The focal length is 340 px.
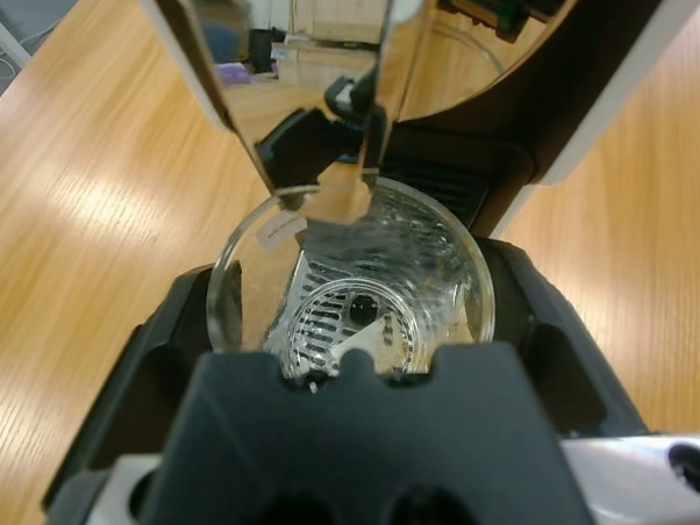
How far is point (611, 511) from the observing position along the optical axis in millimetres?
40

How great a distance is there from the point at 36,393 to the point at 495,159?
0.266 meters

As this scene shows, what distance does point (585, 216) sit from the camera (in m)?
0.210

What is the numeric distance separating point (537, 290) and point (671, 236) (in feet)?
0.604

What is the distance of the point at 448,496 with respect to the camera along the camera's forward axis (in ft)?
0.129

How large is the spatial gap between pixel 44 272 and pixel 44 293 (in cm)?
1.5

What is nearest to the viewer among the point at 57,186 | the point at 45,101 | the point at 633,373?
the point at 633,373

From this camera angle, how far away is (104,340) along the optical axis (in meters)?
0.205

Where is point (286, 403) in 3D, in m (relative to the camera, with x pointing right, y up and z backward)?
(-0.009, -0.021, -0.050)

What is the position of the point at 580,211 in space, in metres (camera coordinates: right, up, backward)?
(0.141, 0.031, -0.211)

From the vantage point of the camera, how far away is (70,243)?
23.4 cm

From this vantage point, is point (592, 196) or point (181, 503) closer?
point (181, 503)

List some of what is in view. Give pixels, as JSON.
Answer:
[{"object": "glass tumbler", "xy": [350, 286]}]

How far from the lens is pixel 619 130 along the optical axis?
0.232 meters

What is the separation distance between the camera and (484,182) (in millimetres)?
95

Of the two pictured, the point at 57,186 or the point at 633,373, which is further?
the point at 57,186

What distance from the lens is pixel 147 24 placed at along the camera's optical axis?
1.040 ft

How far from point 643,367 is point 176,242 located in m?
0.280
